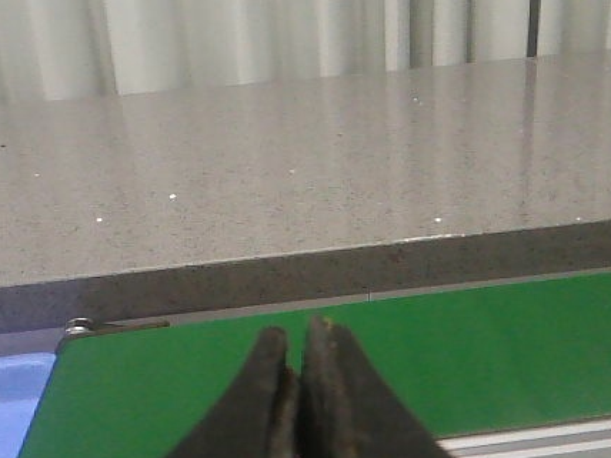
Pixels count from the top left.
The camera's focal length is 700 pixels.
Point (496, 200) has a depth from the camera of 61.3 cm.
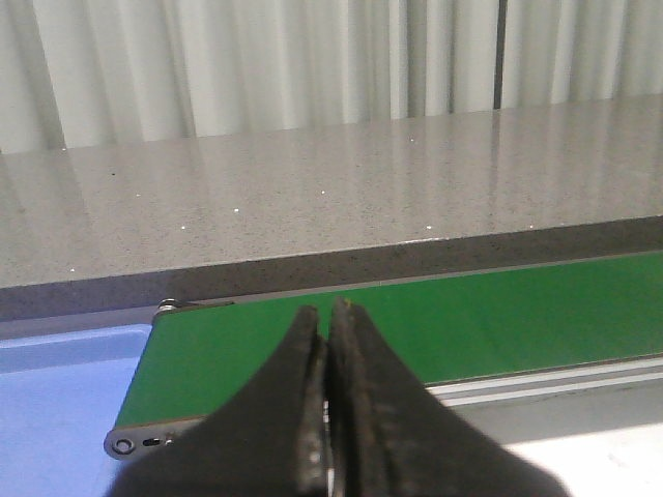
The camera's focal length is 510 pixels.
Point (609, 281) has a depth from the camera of 49.3 cm.
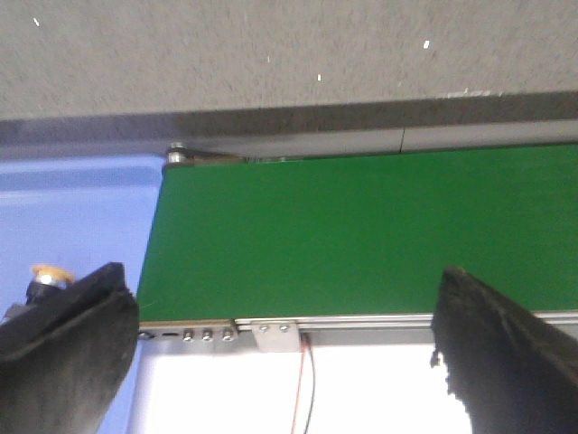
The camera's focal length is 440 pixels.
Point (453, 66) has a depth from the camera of 43.0 cm.
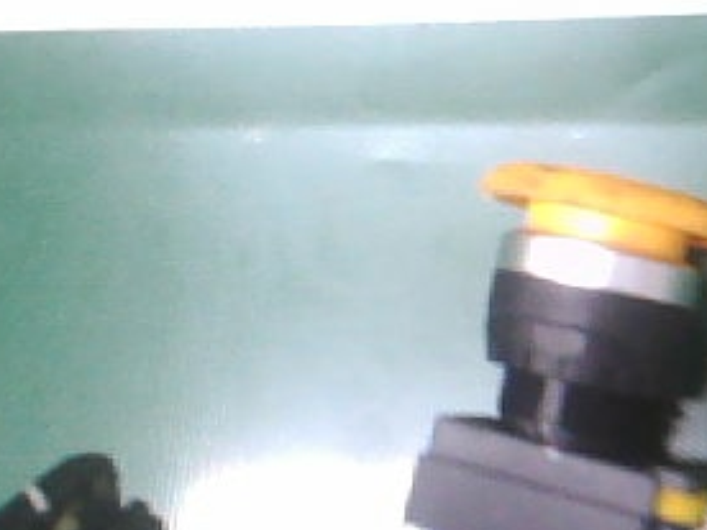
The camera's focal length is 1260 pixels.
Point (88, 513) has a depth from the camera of 10.6 cm.
